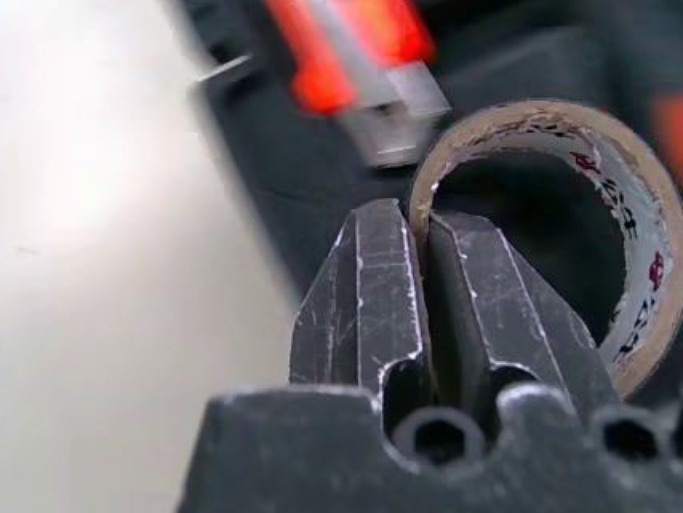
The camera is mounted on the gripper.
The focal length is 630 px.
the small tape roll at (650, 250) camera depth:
103 millimeters.
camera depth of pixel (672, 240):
97 millimeters.
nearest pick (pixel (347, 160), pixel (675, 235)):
Pixel (675, 235).
